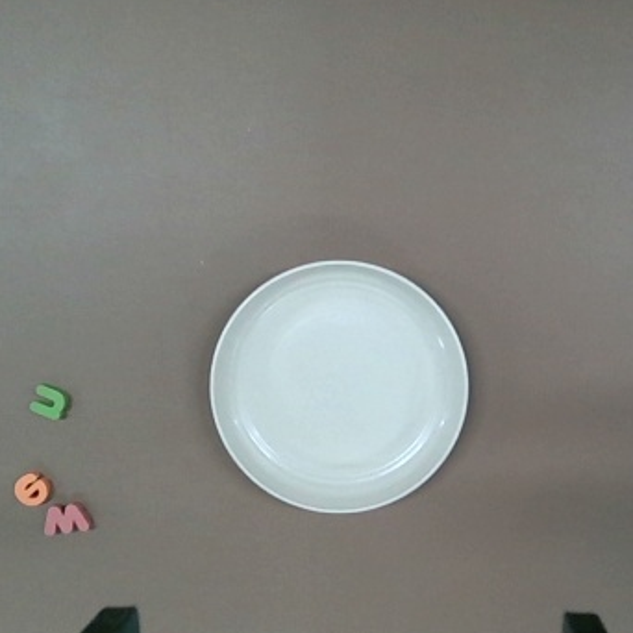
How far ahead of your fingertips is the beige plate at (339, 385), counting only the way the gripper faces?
Approximately 41.1 cm.
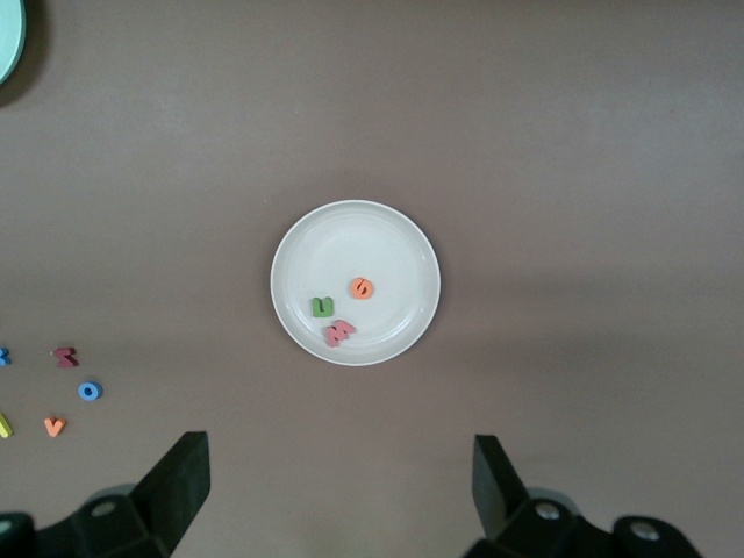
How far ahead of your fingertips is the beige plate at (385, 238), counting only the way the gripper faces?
Approximately 37.7 cm.
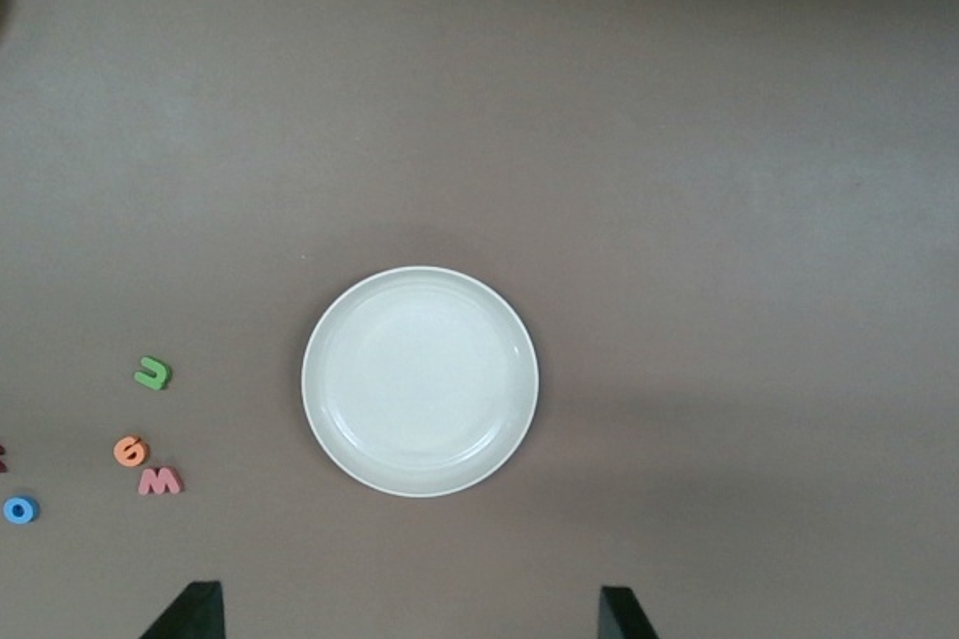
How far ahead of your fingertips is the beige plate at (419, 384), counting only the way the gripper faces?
Approximately 39.4 cm.
